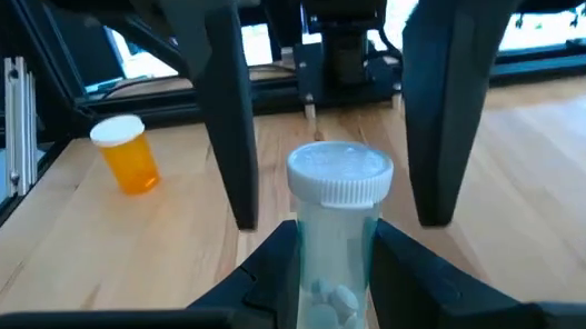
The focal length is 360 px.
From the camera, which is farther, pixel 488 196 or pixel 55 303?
pixel 488 196

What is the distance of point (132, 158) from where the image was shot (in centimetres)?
33.0

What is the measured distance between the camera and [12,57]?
39.4 cm

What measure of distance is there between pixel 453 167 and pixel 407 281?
33mm

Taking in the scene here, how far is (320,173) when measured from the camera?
0.291 feet

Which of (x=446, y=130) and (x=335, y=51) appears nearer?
(x=446, y=130)

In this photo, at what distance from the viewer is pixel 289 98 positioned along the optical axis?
442mm

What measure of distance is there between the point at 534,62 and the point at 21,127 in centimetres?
61.3

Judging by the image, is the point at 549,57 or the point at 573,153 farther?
the point at 549,57

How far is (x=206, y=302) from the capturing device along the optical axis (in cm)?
6.0

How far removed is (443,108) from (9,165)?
1.438 ft

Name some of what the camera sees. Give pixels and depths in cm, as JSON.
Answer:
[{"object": "orange bottle", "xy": [128, 153], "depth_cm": 32.6}, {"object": "pale green bottle", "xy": [334, 255], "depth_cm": 9.3}]

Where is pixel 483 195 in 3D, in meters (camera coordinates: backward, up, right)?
(-0.300, -0.026, 0.161)

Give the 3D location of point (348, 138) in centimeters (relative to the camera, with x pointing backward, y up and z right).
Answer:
(-39.1, 2.8, 6.1)

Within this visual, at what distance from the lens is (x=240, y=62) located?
87mm

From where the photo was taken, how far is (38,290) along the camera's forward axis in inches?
10.58

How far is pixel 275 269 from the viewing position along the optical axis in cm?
7.3

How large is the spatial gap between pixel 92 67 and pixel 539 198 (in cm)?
279.1
